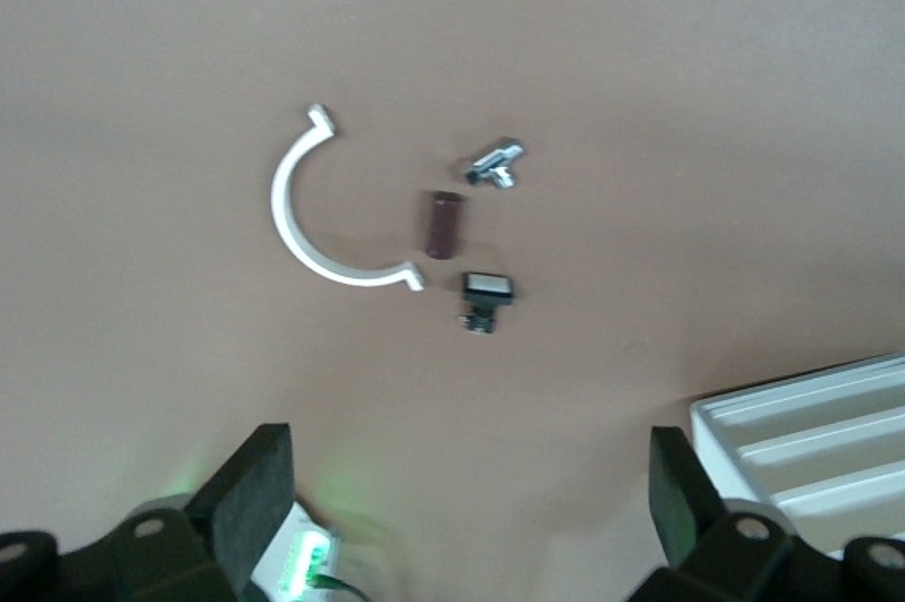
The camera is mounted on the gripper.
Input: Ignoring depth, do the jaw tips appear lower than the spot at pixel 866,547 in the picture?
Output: No.
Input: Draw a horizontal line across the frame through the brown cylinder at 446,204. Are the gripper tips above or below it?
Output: Below.
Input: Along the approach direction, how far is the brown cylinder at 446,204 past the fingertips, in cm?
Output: 41.5 cm.
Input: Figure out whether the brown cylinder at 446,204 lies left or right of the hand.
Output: Left.
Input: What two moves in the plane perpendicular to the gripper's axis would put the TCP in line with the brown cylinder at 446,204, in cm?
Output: 4.9 cm left; 5.1 cm up.
